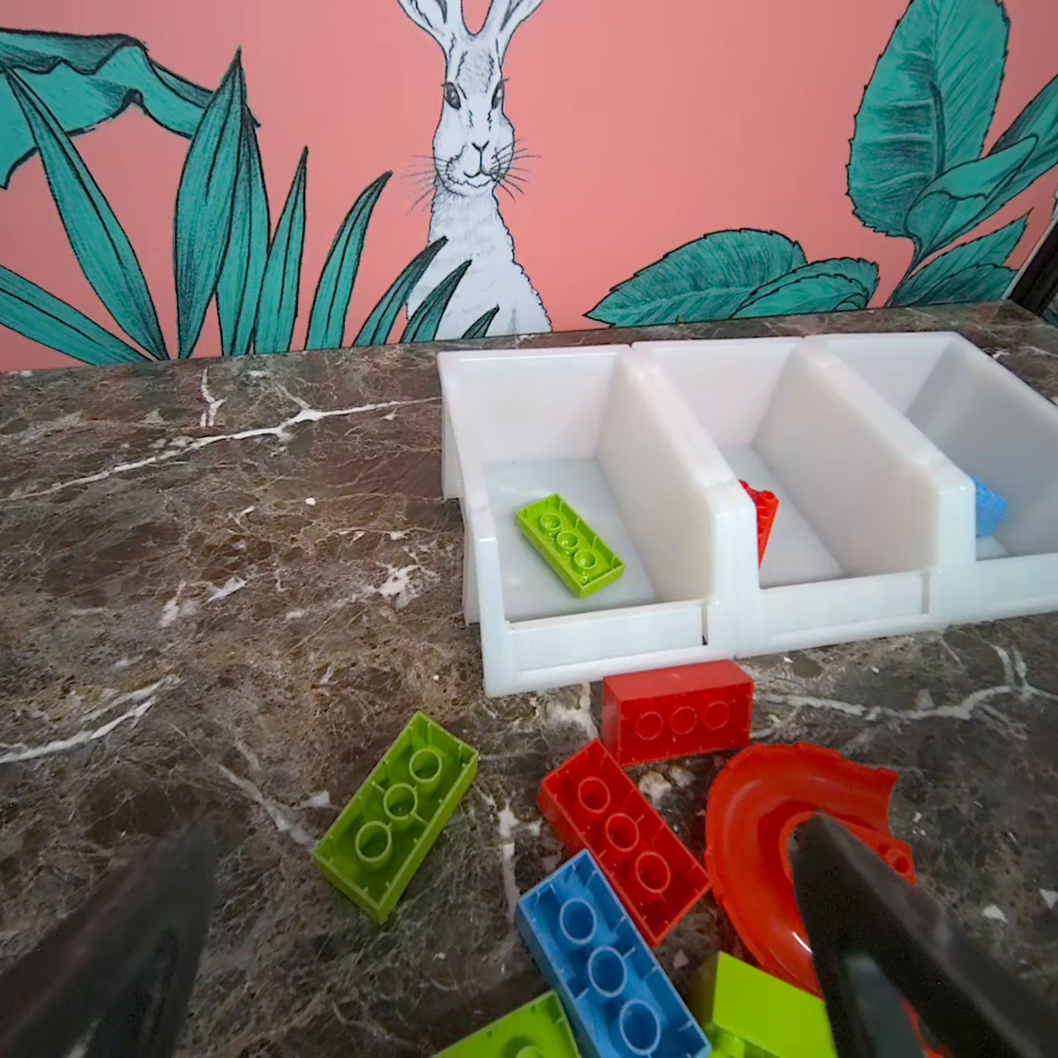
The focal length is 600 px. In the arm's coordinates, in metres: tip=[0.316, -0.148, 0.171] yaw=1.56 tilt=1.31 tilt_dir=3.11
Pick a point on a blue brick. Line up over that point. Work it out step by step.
Blue brick: pixel (629, 1016)
Going straight down, the gripper lands at: (455, 1049)
Gap right in the image ≈ 0.057 m
Gap up in the image ≈ 0.006 m
Image right, in the arm's axes = (cos(yaw), sin(yaw)) = (cos(1.56), sin(1.56)) = (0.011, 1.000)
Image up, in the arm's axes = (-sin(yaw), cos(yaw)) = (-1.000, 0.011)
Move = gap right * image right + gap up * image up = 0.057 * (0.011, 1.000) + 0.006 * (-1.000, 0.011) = (-0.005, 0.057) m
Target = tip + move = (0.316, -0.148) + (-0.005, 0.057) = (0.311, -0.091) m
Distance to move = sqrt((-0.005)^2 + 0.057^2) = 0.057 m
Already lined up (within 0.02 m)? 0.057 >= 0.02, so no
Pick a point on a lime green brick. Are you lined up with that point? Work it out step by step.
Lime green brick: pixel (577, 553)
Going straight down, the gripper lands at: (455, 1049)
Gap right in the image ≈ 0.059 m
Gap up in the image ≈ 0.198 m
Image right, in the arm's axes = (cos(yaw), sin(yaw)) = (cos(1.56), sin(1.56)) = (0.011, 1.000)
Image up, in the arm's axes = (-sin(yaw), cos(yaw)) = (-1.000, 0.011)
Move = gap right * image right + gap up * image up = 0.059 * (0.011, 1.000) + 0.198 * (-1.000, 0.011) = (-0.197, 0.061) m
Target = tip + move = (0.316, -0.148) + (-0.197, 0.061) = (0.119, -0.087) m
Distance to move = sqrt((-0.197)^2 + 0.061^2) = 0.206 m
Lined up (within 0.02 m)? 0.206 >= 0.02, so no
